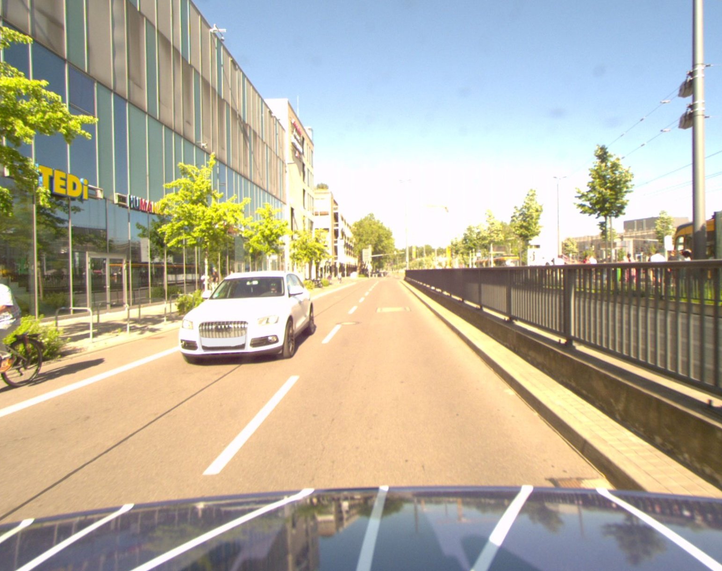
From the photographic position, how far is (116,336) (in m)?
12.6

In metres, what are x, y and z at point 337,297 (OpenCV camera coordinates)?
(-1.42, 0.75, 27.03)

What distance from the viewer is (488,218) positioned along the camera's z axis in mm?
37413

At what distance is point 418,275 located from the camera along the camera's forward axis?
107ft

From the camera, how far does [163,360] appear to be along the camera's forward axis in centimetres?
897

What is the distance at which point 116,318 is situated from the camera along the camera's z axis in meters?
16.6

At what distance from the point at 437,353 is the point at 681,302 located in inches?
218

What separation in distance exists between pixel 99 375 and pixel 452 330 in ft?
23.9

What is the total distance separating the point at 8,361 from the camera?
6533 mm

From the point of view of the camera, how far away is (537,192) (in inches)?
1072

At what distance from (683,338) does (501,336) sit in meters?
4.41

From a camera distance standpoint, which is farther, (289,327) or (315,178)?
(315,178)

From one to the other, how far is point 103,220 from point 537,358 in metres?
17.5

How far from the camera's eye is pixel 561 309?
502 cm

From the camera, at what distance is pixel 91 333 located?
13.1 m

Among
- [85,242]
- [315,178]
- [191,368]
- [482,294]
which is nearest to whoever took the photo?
[191,368]

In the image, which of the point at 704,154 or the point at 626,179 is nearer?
the point at 704,154

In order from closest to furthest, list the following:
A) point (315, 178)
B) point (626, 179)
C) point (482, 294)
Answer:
point (482, 294) → point (626, 179) → point (315, 178)

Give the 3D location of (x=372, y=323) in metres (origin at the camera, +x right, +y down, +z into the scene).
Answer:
(0.39, 1.18, 13.15)

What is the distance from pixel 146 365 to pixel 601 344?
26.3ft

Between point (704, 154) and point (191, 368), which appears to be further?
point (704, 154)

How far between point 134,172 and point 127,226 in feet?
8.22

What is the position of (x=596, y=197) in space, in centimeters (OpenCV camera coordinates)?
(1025, -381, 1780)
